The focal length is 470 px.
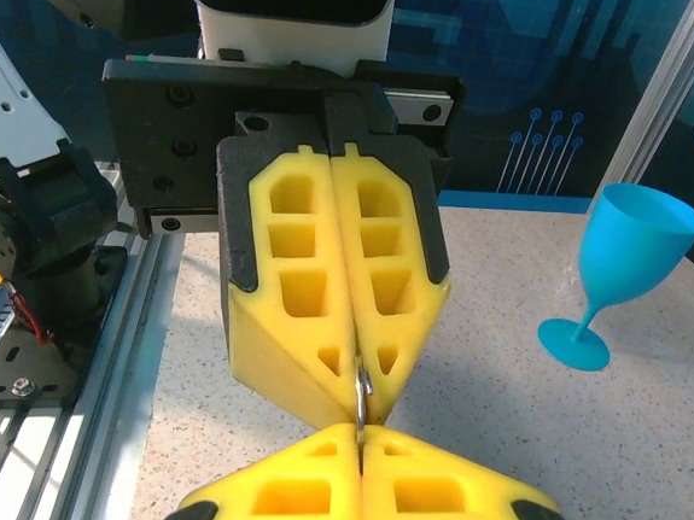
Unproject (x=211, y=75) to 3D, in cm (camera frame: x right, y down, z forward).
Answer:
(-3.4, -4.6, 12.0)

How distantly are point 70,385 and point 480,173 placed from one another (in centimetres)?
64.1

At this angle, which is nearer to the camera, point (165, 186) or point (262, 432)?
point (165, 186)

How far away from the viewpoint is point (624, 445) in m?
0.39

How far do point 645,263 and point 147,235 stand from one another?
1.252 ft

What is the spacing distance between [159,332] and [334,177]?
1.220 feet

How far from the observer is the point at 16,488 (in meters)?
0.30

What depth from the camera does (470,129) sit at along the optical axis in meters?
0.72

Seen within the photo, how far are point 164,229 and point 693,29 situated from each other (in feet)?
2.66

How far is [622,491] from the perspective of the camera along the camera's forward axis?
1.159 ft

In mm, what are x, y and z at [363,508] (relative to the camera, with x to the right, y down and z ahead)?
(2, 33, 61)

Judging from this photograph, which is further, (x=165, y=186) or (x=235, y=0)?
(x=165, y=186)

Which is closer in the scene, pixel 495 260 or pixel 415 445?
pixel 415 445

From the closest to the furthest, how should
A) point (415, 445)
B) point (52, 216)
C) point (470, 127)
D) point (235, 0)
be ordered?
point (415, 445), point (235, 0), point (52, 216), point (470, 127)

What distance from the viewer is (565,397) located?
1.399 ft

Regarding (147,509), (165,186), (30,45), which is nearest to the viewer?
(165,186)

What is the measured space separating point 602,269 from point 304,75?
0.36m

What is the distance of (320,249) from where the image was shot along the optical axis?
0.10 meters

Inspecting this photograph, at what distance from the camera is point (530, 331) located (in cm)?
49.7

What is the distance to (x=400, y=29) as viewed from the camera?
0.62 m

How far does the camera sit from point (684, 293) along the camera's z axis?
603 mm

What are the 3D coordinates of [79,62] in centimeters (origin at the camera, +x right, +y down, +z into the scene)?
(-32.9, -24.3, 58.9)

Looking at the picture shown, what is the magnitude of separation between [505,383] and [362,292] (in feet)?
1.22
